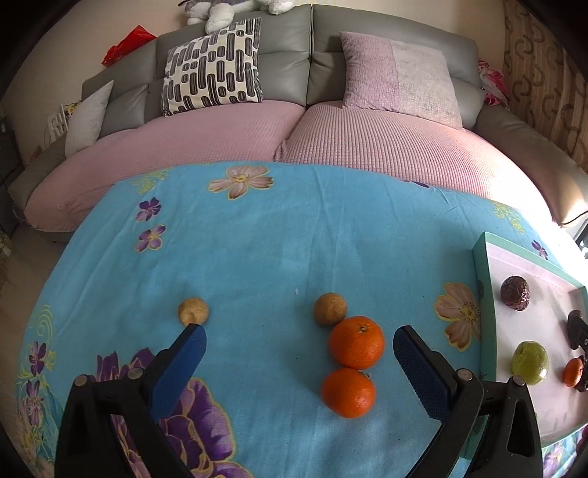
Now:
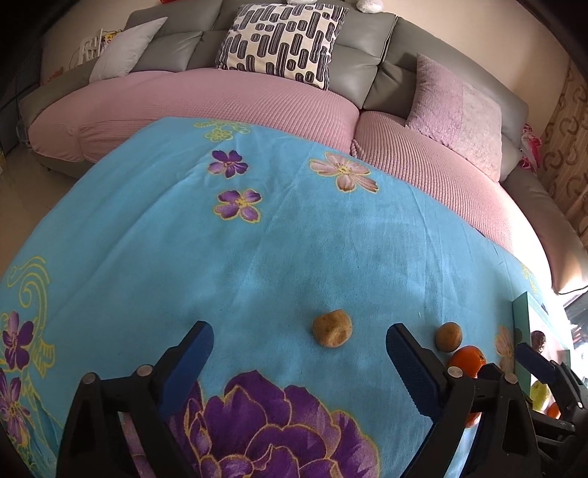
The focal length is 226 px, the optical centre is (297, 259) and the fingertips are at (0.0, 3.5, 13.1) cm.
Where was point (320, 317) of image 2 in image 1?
[179, 304]
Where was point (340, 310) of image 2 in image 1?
[193, 298]
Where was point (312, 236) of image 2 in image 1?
[194, 247]
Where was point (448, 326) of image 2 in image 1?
[321, 298]
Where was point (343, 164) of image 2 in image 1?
[242, 173]
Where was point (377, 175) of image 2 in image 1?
[276, 170]
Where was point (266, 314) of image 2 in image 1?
[157, 309]
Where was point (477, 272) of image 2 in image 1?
[403, 228]
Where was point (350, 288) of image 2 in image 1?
[219, 280]
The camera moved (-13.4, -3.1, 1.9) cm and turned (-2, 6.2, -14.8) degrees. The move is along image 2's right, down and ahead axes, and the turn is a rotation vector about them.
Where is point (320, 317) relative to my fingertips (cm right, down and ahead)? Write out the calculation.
Match in image 1: (179, 304)
Lens distortion: too large to triangulate
Estimated depth ≈ 13.5 cm
Right of the camera = (x − centre x) × depth / focal length = (320 − 297) × 13.5 / 226 = 1.4 cm
Down from the camera = (y − centre y) × depth / focal length = (317 − 259) × 13.5 / 226 = 3.5 cm
Offset = (right, down, depth) − fingertips = (1.4, 3.5, 13.5) − (0.0, 3.5, 13.1) = (1.4, 0.0, 0.4) cm
Between the fingers? yes
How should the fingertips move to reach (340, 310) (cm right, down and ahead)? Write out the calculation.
Match in image 1: (193, 298)
Lens distortion: too large to triangulate
Estimated depth ≈ 13.7 cm
Right of the camera = (x − centre x) × depth / focal length = (340 − 297) × 13.7 / 226 = 2.6 cm
Down from the camera = (y − centre y) × depth / focal length = (310 − 259) × 13.7 / 226 = 3.1 cm
Offset = (right, down, depth) − fingertips = (2.6, 3.1, 13.7) − (0.0, 3.5, 13.1) = (2.6, -0.4, 0.6) cm
Between the fingers? maybe
